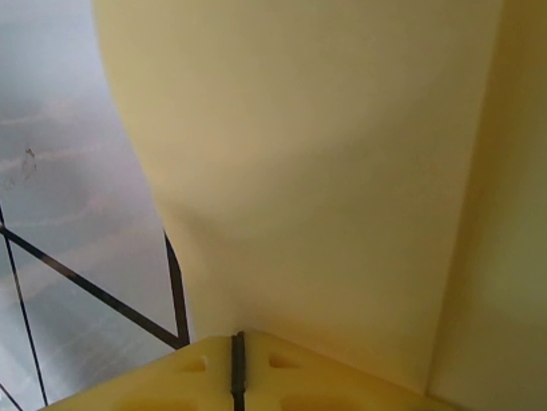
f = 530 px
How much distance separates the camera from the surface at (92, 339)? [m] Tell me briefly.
I'd estimate 0.149 m.
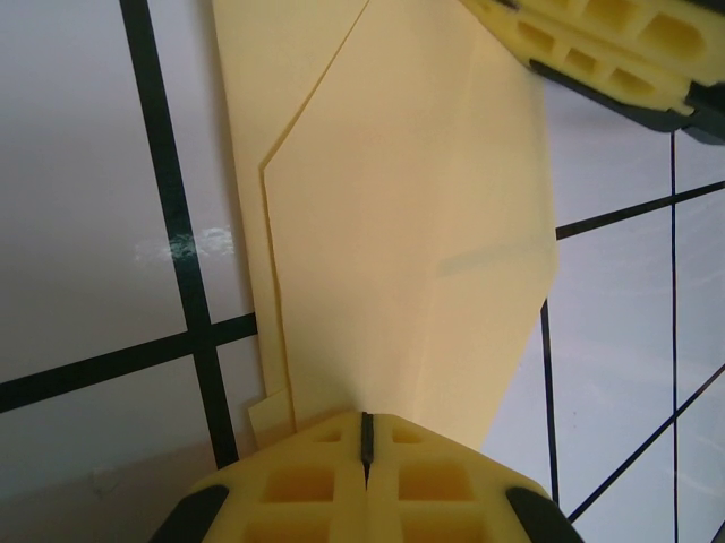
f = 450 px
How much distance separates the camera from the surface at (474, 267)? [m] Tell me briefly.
I'd estimate 0.115 m.
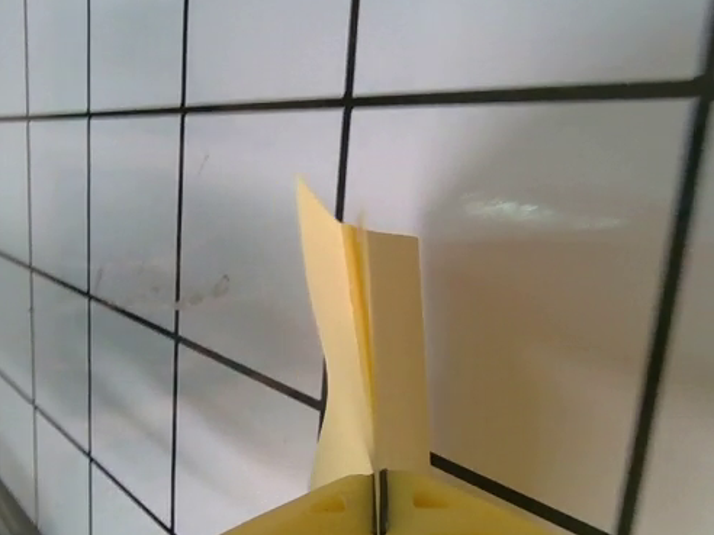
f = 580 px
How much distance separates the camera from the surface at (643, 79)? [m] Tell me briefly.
I'd estimate 0.120 m.
